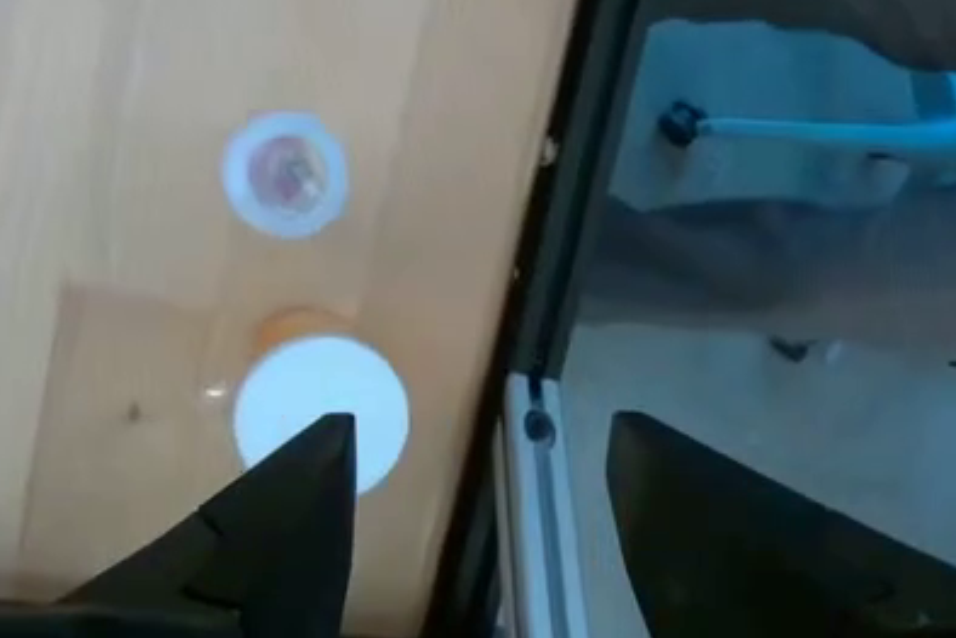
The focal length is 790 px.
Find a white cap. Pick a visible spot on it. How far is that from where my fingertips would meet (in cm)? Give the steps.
Where the fingertips would meet: pixel (478, 452), depth ≈ 11.0 cm
White cap: pixel (319, 377), depth ≈ 19.9 cm
Ahead = object depth − fingertip depth = 19.9 − 11.0 = 8.9 cm
Right of the fingertips ≈ -3.2 cm
Down from the fingertips ≈ -0.3 cm
Straight-line distance = √(ahead² + right² + down²) = √(8.9² + (-3.2)² + (-0.3)²) = 9.5 cm
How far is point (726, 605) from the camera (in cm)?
6.8
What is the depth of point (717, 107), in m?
1.105
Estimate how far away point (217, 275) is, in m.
0.256
